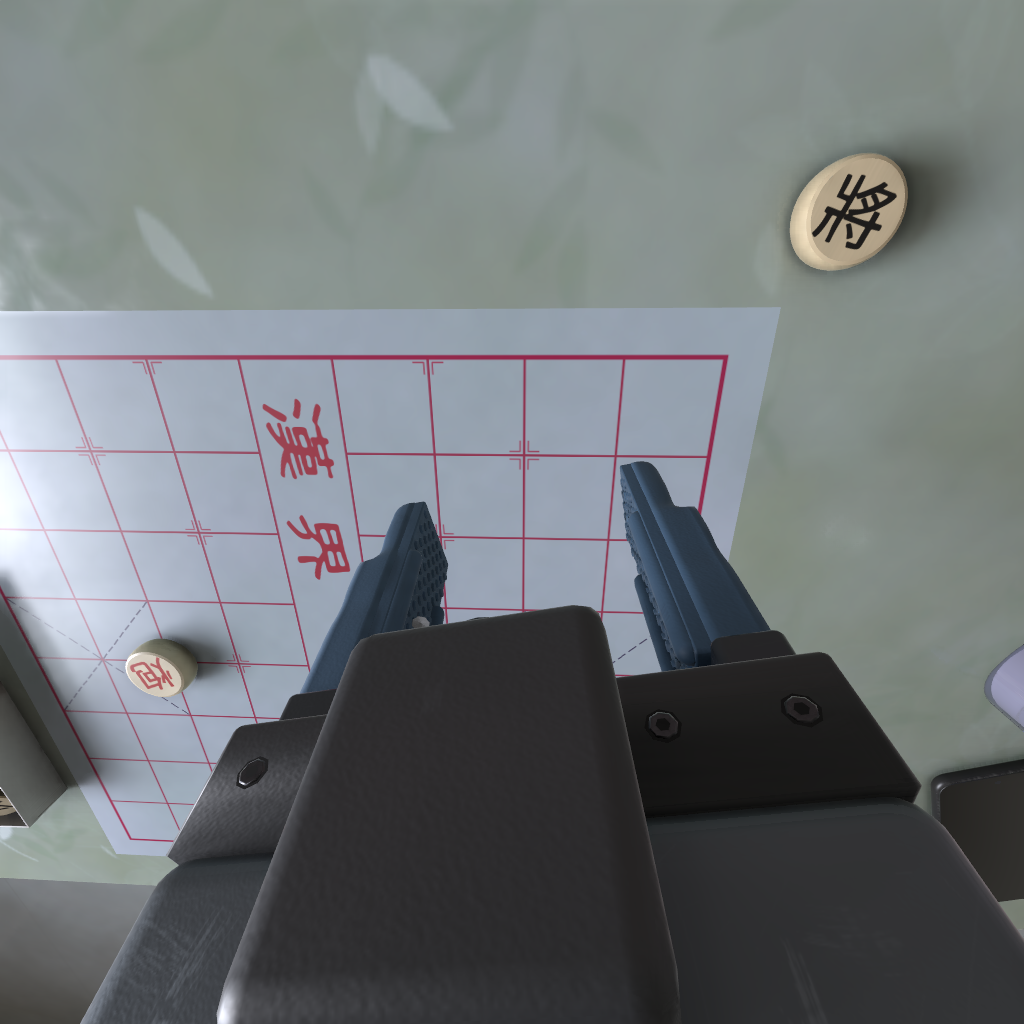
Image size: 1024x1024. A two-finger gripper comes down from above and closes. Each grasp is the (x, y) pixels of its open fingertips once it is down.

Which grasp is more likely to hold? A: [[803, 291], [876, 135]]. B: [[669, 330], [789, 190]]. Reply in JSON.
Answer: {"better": "A", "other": "finger_hits_object"}

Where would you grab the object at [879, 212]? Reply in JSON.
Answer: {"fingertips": [[836, 127], [838, 294]]}

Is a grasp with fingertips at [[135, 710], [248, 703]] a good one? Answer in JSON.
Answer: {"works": false, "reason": "misses"}

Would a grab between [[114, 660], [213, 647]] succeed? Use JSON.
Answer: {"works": true}

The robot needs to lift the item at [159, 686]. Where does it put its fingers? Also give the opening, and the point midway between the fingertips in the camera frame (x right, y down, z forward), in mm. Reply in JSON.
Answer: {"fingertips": [[127, 633], [206, 689]], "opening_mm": 62, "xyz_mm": [-231, 101, 313]}

